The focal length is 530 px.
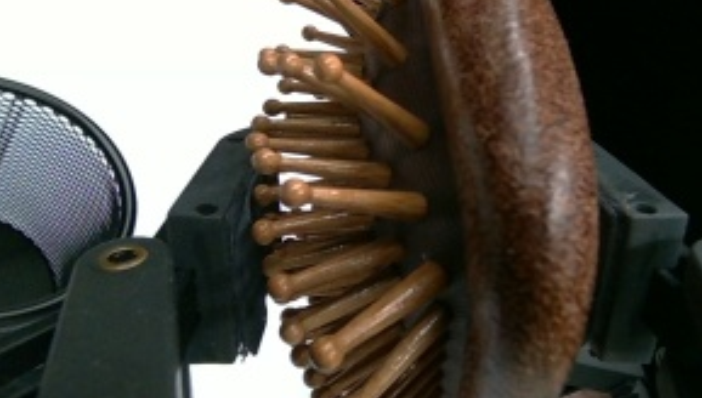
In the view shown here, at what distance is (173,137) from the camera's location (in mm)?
349

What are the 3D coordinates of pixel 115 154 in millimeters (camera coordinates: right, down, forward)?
(-88, -17, 200)

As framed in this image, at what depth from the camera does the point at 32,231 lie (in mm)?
250

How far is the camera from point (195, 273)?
0.263 feet

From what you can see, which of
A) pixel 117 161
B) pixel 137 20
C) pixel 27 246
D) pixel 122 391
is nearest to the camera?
pixel 122 391

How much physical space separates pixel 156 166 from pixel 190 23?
14.7cm

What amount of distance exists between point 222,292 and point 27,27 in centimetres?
32.1

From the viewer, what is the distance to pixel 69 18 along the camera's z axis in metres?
0.343

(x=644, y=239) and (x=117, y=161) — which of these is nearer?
(x=644, y=239)

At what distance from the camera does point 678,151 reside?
40.81 inches

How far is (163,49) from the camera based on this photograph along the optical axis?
1.253ft

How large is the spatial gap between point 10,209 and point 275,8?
0.327 metres

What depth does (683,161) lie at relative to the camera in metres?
1.036

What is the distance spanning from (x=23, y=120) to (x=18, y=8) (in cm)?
17.5

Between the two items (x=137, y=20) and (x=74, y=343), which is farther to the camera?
(x=137, y=20)

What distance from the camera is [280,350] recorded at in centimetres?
31.9

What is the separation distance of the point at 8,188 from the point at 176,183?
10.8 centimetres

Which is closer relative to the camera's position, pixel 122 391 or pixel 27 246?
pixel 122 391

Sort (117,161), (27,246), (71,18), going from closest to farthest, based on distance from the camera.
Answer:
(117,161)
(27,246)
(71,18)

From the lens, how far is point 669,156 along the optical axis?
104.7 centimetres

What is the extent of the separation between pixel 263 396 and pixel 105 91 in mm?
209

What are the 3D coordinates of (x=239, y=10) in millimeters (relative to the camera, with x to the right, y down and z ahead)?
(-99, -167, 461)

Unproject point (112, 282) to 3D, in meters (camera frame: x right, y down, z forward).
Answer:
(-0.031, 0.011, 0.071)
